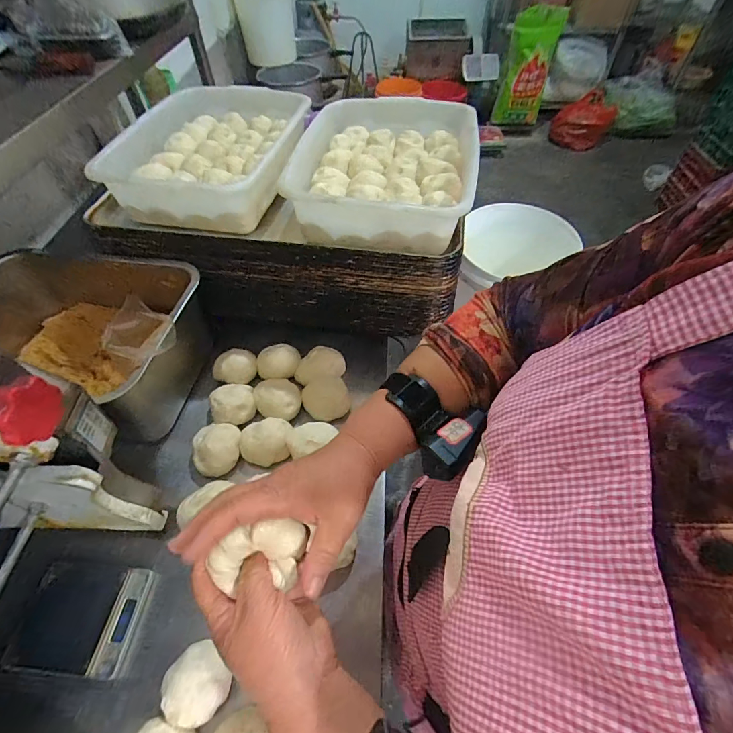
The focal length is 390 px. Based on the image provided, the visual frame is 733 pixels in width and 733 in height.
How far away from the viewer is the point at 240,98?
0.77 metres

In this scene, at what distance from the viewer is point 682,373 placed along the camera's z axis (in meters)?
0.19

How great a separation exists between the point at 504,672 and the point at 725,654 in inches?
3.83

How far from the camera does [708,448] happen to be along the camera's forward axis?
0.537 feet

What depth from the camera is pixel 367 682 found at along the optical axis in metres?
0.43

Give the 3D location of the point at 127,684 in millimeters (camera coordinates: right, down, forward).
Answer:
(-257, 341, 419)

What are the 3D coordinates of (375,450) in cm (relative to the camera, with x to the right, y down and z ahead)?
(0.7, 6.8, 31.5)

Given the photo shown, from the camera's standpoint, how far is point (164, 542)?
51.4 centimetres

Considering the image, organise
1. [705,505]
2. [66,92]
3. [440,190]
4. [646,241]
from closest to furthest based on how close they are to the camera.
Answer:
[705,505], [646,241], [440,190], [66,92]

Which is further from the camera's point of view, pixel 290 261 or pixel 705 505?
pixel 290 261

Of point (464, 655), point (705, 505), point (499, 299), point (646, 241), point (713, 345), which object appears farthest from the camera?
point (499, 299)

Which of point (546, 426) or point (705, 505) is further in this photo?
point (546, 426)

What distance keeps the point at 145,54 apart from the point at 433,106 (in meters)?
0.84

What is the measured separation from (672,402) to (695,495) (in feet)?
0.14

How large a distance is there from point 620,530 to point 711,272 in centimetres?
13.2

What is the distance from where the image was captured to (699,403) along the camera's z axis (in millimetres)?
177

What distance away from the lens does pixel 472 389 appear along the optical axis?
0.34 metres

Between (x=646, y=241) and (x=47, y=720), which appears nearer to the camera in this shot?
(x=646, y=241)

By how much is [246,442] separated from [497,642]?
412 millimetres

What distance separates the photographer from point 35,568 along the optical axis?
456 millimetres

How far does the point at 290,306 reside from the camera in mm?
656

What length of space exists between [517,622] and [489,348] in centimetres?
21.1

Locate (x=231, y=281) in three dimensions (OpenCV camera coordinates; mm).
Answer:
(-215, -136, 625)
